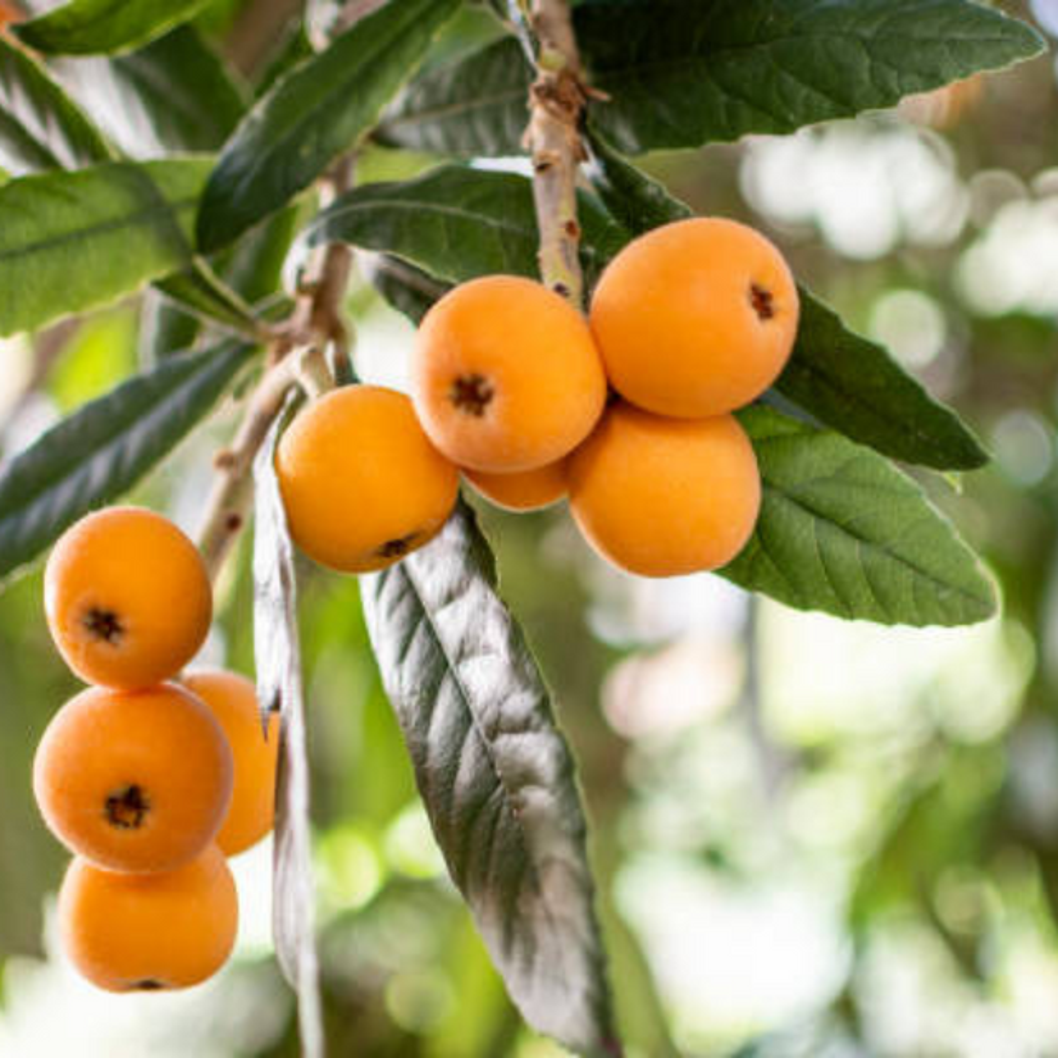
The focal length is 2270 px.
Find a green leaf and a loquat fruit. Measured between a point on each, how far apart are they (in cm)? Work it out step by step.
Green leaf: at (820, 349), depth ≈ 47.2 cm
Loquat fruit: at (695, 318), depth ≈ 42.9 cm
Difference in the image plane ≈ 2.9 cm
Depth difference = 47.2 − 42.9 = 4.3 cm
Total distance = √(difference in the image plane² + depth difference²) = √(2.9² + 4.3²) = 5.2 cm
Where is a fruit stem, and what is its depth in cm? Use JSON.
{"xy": [281, 377], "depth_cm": 50.9}
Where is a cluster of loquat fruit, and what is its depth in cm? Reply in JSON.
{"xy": [564, 412], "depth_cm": 42.9}
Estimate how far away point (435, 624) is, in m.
0.479
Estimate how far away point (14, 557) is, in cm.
56.1
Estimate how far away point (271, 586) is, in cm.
43.8
